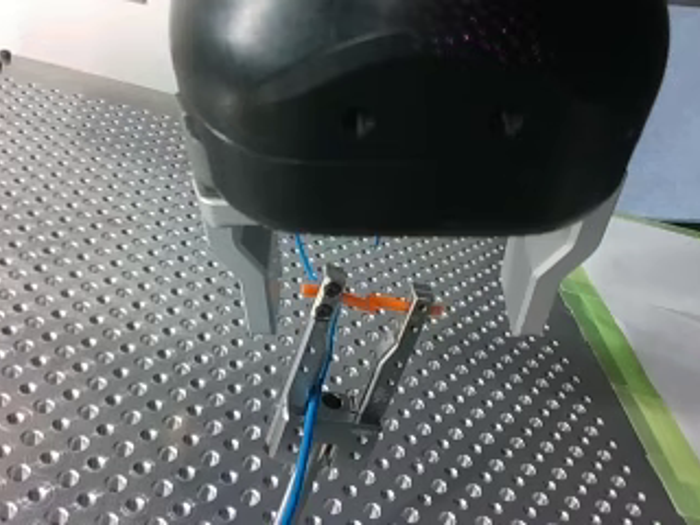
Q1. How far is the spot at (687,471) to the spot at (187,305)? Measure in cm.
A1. roughly 33.4 centimeters

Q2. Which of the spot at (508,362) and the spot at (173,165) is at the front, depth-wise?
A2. the spot at (508,362)

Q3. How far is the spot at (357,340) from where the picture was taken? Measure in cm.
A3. roughly 43.5 centimeters

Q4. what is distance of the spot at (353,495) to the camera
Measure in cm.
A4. roughly 32.8 centimeters

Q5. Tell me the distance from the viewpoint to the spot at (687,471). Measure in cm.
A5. roughly 42.1 centimeters

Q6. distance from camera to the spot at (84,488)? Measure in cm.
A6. roughly 28.5 centimeters

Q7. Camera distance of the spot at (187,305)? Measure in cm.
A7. roughly 41.5 centimeters

